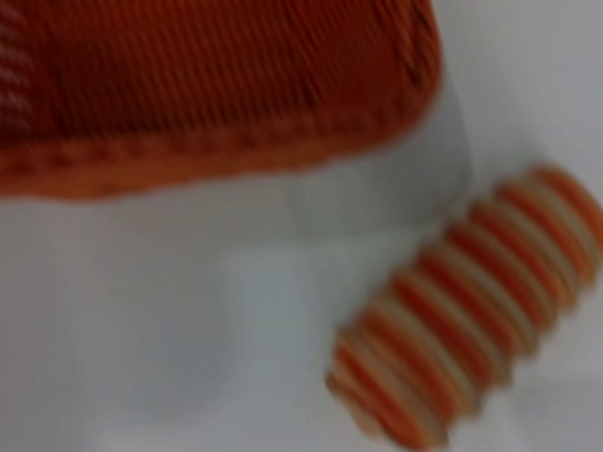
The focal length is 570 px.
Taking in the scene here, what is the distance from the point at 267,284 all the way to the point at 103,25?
0.504 ft

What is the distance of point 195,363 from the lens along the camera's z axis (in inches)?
9.98

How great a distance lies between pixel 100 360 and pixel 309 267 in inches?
3.98

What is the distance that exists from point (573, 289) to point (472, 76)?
0.409 feet

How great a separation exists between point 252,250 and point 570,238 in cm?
13.9

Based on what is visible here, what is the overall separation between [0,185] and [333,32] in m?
0.155

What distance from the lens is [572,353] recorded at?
0.859 feet

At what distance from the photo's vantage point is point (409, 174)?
285 mm

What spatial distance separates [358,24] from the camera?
240mm

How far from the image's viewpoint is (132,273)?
0.265m

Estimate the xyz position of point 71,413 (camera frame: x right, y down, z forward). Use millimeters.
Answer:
(-101, 79, 245)

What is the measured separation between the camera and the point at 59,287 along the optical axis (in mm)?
261

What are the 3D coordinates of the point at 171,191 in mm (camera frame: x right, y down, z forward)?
(-66, -17, 277)

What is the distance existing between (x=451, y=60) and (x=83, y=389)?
9.51 inches

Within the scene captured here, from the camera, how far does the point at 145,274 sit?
265 mm

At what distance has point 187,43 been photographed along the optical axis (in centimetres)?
28.7

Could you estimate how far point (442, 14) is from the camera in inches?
12.33

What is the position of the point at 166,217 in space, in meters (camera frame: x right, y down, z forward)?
(-0.068, -0.005, 0.273)
